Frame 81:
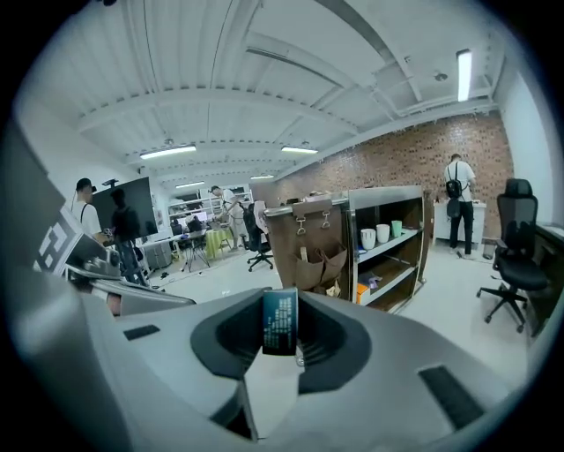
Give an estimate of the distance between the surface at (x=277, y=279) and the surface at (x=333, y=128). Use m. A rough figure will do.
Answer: Somewhere around 3.7 m.
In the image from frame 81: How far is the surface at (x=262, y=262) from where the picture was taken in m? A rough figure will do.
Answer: It's roughly 2.5 m from the lens.
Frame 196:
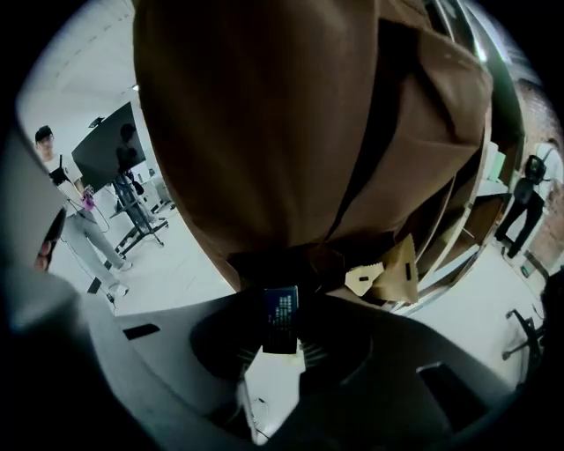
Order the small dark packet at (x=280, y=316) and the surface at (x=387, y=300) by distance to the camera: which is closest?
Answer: The small dark packet at (x=280, y=316) is closest.
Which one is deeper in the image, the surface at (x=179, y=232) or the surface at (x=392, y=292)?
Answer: The surface at (x=179, y=232) is deeper.
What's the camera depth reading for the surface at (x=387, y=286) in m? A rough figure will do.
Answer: Roughly 0.1 m.
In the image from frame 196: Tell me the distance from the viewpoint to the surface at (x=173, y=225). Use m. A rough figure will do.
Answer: The camera is 1.9 m from the surface at (x=173, y=225).
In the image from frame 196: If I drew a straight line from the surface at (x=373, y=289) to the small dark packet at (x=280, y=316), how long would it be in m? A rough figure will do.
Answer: ~0.1 m
